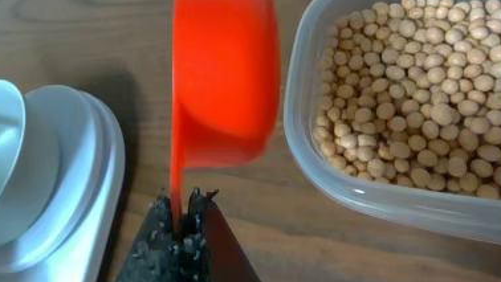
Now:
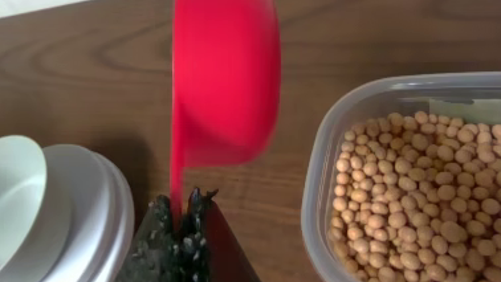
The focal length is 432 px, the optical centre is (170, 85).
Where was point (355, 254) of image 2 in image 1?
[343, 151]
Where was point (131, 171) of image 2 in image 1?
[119, 107]
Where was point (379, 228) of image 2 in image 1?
[367, 121]
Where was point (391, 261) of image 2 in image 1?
[381, 153]
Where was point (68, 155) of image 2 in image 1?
[52, 96]
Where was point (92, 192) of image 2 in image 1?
[78, 129]
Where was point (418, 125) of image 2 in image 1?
[404, 11]
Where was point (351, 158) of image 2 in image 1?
[336, 54]
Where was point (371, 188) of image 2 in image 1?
[358, 82]
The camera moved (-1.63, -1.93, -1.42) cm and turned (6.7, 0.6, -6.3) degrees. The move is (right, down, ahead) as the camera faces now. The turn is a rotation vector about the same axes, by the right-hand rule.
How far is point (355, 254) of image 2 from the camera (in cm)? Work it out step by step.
In image 1: (343, 151)
Lens distortion: small
With the camera's turn undone = (343, 151) rotated by (-6.7, -0.6, 6.3) degrees = (331, 222)
Shift in y = 222 − 254 = -32 px
Pixels from centre = 222 − 85 = 137 px
Depth = (focal length × move down − pixels from centre × move ahead) / shift = (432 × (-1.93) − 137 × (-1.42)) / (-32) = (-833.76 − (-194.54)) / (-32) = -639.22 / (-32) = 20.0 cm
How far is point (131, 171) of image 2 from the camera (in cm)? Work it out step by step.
In image 1: (119, 107)
Lens distortion: small
With the camera's turn undone = (119, 107) rotated by (-6.7, -0.6, 6.3) degrees = (109, 152)
Shift in x = 109 − 131 = -22 px
Pixels from centre = 109 − 170 = -61 px
Depth = (focal length × move right − pixels from centre × move ahead) / shift = (432 × (-1.63) − (-61) × (-1.42)) / (-22) = (-704.16 − 86.62) / (-22) = -790.78 / (-22) = 35.9 cm
